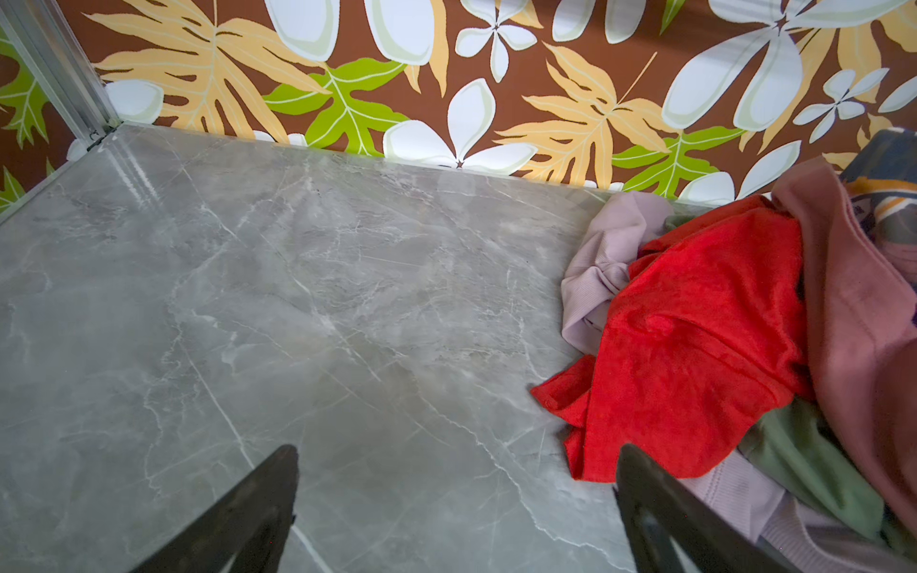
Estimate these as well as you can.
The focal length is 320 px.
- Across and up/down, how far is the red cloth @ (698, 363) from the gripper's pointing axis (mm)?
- You'd move 179 millimetres right and 66 millimetres down.
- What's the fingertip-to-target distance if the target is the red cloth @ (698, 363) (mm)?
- Estimated at 225 millimetres.
